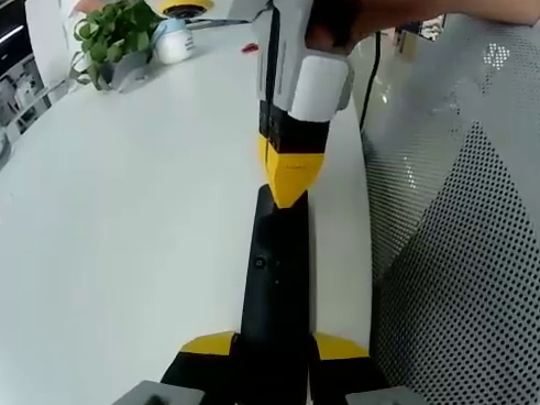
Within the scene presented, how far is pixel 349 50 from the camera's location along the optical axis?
91 mm

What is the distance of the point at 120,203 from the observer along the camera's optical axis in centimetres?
19.3

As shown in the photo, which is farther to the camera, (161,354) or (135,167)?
(135,167)

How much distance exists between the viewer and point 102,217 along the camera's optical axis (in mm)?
182

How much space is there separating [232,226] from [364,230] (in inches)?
3.89

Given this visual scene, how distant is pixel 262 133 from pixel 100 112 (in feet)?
1.433

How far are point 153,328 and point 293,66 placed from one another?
165 mm

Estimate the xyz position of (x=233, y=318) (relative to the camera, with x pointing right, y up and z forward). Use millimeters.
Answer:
(-22, -70, 126)

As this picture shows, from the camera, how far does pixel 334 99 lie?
92 millimetres

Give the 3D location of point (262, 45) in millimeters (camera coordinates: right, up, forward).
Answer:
(-5, 99, 122)

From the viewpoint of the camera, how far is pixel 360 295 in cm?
13.1

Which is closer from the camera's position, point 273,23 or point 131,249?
point 273,23

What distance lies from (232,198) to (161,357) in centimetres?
13.1

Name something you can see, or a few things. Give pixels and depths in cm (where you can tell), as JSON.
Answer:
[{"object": "white tabletop", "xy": [99, 221], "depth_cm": 18.0}, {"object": "white perforated mesh chair", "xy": [495, 243]}, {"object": "leafy green plant", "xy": [113, 31]}, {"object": "long black remote", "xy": [276, 297], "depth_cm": 12.5}]

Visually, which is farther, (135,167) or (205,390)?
(135,167)

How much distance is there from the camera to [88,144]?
11.07 inches

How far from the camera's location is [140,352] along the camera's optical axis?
109mm

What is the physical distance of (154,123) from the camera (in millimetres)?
288
